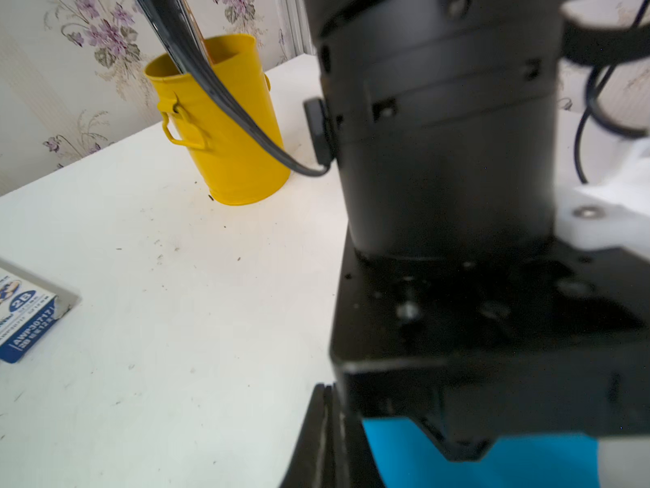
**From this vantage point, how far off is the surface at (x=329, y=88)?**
~2.7 inches

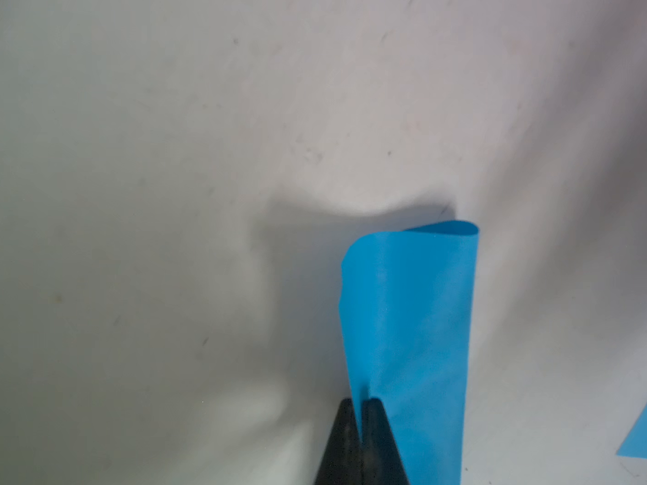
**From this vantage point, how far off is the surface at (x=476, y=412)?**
~4.5 inches

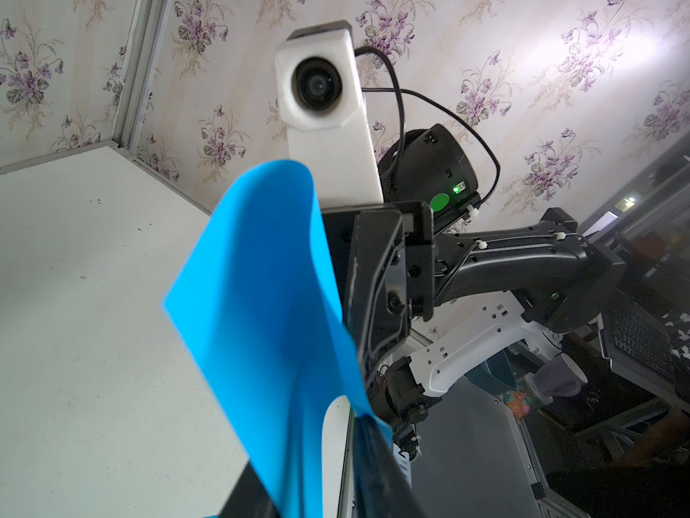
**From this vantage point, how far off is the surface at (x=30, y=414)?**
~12.2 inches

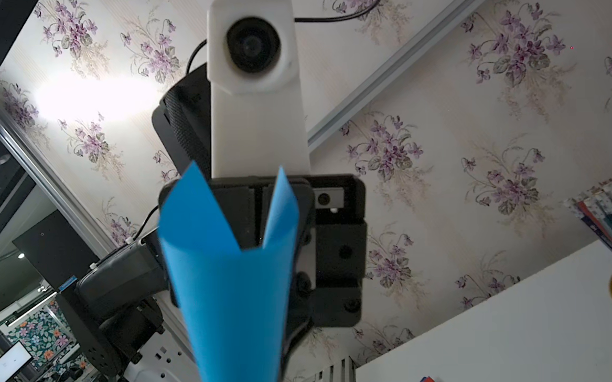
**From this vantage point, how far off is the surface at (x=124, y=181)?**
~28.1 inches

